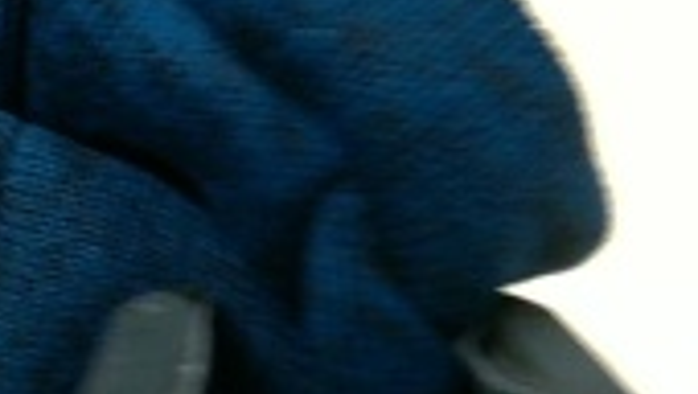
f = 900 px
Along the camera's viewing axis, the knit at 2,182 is 9.9 centimeters out.
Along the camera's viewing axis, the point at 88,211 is 9.7 centimeters out.
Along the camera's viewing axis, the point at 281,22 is 8.6 centimeters out.
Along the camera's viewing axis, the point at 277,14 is 8.6 centimeters out.
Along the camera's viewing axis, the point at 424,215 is 8.5 centimeters out.
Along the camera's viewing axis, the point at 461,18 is 8.6 centimeters out.
